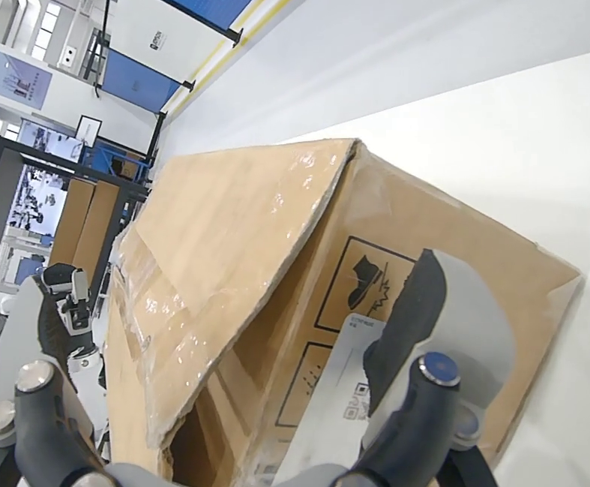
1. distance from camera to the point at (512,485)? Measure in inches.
7.7 in
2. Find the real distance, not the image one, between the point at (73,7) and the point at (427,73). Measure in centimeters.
560.1 cm
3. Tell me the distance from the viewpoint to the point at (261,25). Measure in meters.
2.582 m
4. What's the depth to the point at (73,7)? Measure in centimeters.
451.1 cm
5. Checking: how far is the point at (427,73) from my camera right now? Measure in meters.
1.181 m
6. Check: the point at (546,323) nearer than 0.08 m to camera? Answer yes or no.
No
